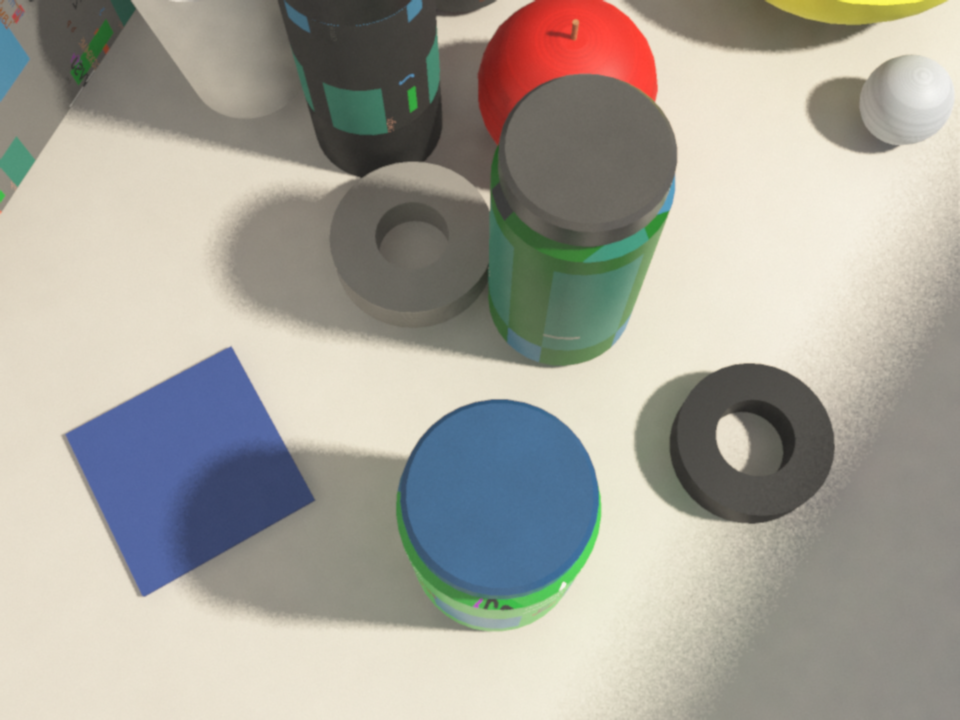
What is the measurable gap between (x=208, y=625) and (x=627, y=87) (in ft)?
0.86

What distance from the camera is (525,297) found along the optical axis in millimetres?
398

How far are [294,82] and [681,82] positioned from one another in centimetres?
18.2

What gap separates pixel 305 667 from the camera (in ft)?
1.39

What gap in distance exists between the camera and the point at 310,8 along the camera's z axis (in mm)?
377

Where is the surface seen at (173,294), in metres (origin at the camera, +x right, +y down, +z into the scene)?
(-0.136, -0.029, 0.474)

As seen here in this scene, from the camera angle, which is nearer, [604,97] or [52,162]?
[604,97]

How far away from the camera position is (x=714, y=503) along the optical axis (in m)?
0.43

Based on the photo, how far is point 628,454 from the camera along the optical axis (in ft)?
1.48

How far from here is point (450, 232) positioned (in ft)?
1.52

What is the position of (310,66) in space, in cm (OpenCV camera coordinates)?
(-6.6, -11.5, 41.8)

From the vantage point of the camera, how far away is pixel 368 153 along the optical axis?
0.47 metres

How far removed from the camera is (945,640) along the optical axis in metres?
0.43

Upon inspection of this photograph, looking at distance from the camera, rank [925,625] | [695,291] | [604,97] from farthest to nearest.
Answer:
[695,291] → [925,625] → [604,97]

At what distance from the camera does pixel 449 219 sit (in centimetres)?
46.4

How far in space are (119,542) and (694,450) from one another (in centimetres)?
23.7

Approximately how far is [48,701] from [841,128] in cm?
42.4

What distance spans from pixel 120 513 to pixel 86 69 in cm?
21.3

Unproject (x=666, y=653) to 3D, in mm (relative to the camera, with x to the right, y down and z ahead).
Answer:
(74, 117, 425)

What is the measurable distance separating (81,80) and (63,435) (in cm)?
17.1

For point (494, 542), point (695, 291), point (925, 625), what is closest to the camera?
point (494, 542)

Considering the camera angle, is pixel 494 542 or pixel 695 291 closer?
pixel 494 542
